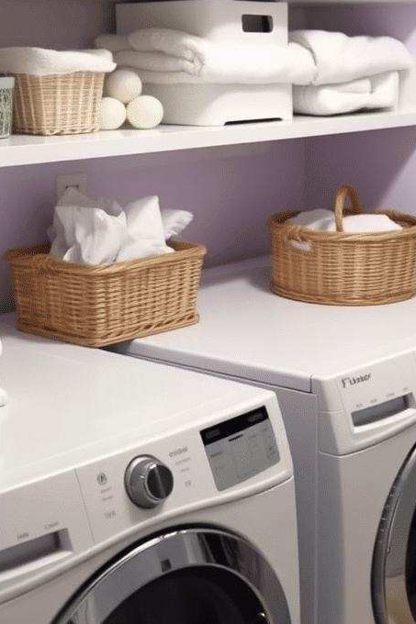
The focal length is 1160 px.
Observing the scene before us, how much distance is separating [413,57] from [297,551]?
143 centimetres

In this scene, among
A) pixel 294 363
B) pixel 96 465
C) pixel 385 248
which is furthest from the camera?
pixel 385 248

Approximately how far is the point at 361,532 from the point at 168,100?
0.92 m

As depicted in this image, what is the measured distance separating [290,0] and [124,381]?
1.17 meters

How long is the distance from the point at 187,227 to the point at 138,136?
0.68 meters

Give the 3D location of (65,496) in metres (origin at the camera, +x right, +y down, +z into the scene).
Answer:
(-0.19, 0.25, 1.58)

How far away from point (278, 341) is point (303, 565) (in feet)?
1.38

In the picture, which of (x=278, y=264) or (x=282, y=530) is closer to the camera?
(x=282, y=530)

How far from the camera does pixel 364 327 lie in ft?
7.75

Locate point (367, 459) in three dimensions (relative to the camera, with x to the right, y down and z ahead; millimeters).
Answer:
(276, 254, 2042)

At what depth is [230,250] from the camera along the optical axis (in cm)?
293

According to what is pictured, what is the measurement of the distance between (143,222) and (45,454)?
2.41 ft

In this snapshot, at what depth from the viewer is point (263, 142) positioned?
2.92 metres

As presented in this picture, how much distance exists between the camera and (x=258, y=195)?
9.66 feet

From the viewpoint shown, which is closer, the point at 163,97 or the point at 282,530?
the point at 282,530

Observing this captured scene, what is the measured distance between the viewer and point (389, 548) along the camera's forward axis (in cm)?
210

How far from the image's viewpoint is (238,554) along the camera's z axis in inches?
70.7

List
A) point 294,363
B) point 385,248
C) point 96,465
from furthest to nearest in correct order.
1. point 385,248
2. point 294,363
3. point 96,465

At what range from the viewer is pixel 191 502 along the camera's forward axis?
1.72 metres

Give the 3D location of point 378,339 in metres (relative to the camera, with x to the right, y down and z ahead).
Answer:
(0.33, 0.05, 2.26)

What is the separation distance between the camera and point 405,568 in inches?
85.8

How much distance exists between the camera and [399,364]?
84.2 inches

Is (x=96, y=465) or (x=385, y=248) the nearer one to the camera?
(x=96, y=465)
